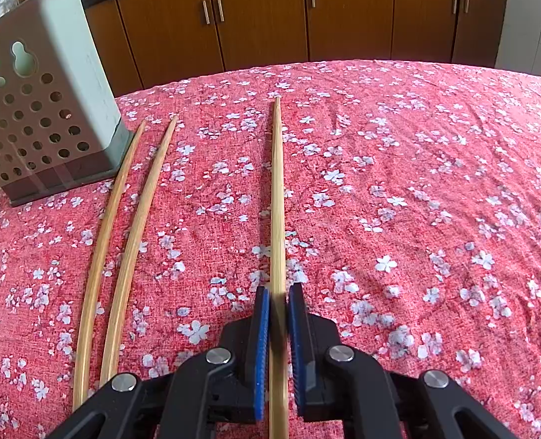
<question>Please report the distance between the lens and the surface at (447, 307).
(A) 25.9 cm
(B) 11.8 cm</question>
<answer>B</answer>
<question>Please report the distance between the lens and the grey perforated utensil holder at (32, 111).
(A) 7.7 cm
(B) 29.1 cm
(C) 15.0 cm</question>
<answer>C</answer>
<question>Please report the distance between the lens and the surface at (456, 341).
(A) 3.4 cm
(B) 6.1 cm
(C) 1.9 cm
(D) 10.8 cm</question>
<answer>D</answer>
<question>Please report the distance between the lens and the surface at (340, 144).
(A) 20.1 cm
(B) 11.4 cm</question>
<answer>A</answer>
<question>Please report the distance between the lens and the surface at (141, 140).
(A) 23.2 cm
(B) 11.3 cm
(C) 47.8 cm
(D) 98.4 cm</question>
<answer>A</answer>
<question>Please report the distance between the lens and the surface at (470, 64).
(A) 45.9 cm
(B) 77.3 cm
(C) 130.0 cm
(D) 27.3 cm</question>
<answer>C</answer>
